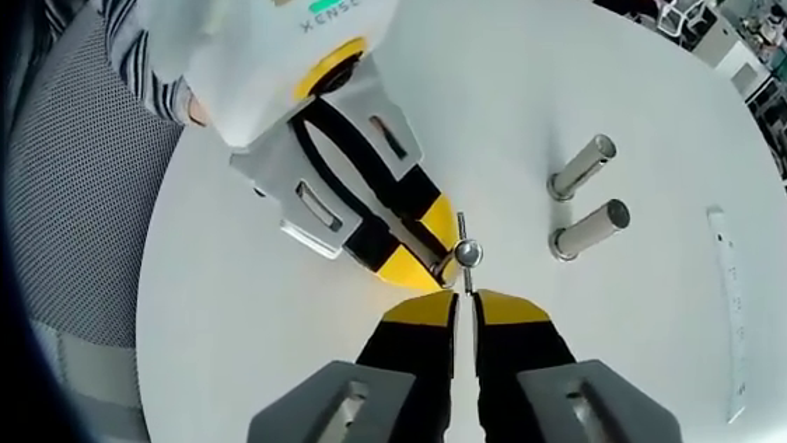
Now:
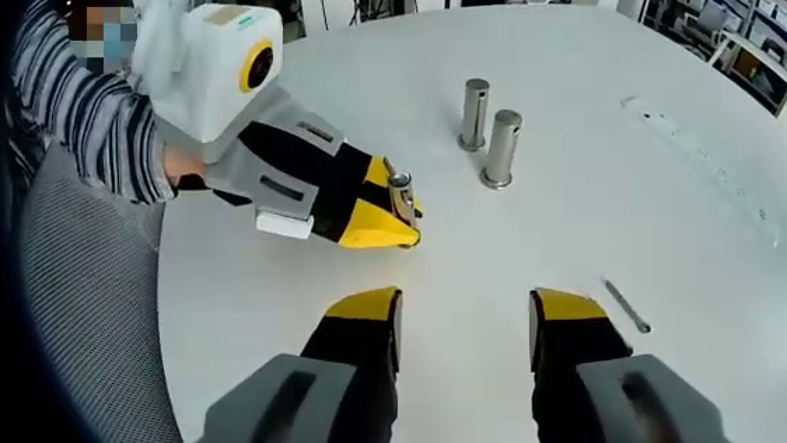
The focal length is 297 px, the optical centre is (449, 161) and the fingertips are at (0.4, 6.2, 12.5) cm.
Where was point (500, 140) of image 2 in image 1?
[597, 224]
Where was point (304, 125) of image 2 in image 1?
[378, 122]
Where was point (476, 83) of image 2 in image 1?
[604, 144]
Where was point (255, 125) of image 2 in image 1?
[316, 105]
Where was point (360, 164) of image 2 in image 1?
[423, 198]
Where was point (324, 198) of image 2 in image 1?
[363, 234]
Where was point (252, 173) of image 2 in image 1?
[290, 176]
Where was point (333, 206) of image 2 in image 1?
[370, 247]
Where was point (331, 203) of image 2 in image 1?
[368, 243]
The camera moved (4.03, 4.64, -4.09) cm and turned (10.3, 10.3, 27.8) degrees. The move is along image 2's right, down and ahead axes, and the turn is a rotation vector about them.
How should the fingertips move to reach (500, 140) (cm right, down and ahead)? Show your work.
Match in image 1: (597, 224)
Lens distortion: noticeable, but triangulation still works here
Without the rotation = (597, 224) rotated by (-10.3, -10.3, -27.8) degrees = (564, 211)
Parallax in y = 211 - 140 = 71 px
Pixels from centre = 211 - 161 = 50 px
Depth = (focal length * move down - pixels from centre * move ahead) / parallax = (297 * 4.64 - 50 * (-4.09)) / 71 = (1378.08 - (-204.5)) / 71 = 1582.58 / 71 = 22.3 cm
Right of the camera = (x - centre x) * depth / focal length = (500 - 449) * 22.3 / 297 = 3.8 cm
Down from the camera = (y - centre y) * depth / focal length = (140 - 161) * 22.3 / 297 = -1.6 cm
Offset = (right, down, depth) - fingertips = (3.8, -1.6, 22.3) - (0.4, 6.2, 12.5) = (3.4, -7.8, 9.8) cm
Is that point where the fingertips would close? no
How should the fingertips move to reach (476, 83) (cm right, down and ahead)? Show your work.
Match in image 1: (604, 144)
Lens distortion: too large to triangulate
Depth by eye ~ 23.8 cm
Right of the camera ~ 2.2 cm
Down from the camera ~ -6.4 cm
Offset = (right, down, depth) - fingertips = (2.2, -6.4, 23.8) - (0.4, 6.2, 12.5) = (1.8, -12.6, 11.3) cm
Is that point where the fingertips would close? no
